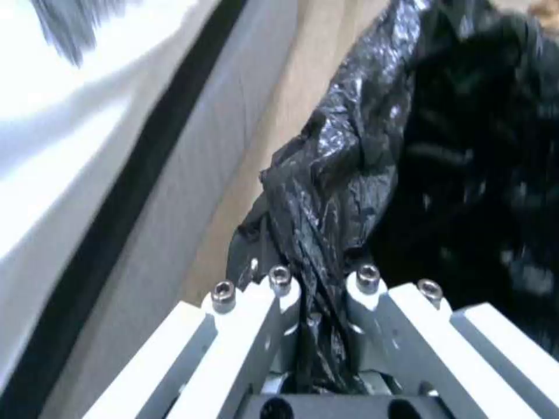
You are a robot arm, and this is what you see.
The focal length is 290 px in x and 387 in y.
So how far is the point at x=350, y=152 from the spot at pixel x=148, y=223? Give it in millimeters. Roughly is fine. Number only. 317
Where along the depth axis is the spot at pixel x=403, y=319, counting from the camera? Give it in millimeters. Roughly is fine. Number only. 74
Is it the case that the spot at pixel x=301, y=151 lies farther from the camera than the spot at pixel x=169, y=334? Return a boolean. true
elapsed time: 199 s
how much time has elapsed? 199 seconds
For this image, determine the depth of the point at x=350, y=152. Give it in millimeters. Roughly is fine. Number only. 113
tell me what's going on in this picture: a gripper with white and grey fingers is reaching down, with crinkled black plastic bunched up between its fingers. the plastic spreads out toward the right, where it gets very dark. on the left there's a grey edge with a black strip and something bright white, and a tan surface shows in between.
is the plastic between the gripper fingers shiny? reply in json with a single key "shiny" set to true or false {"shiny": true}
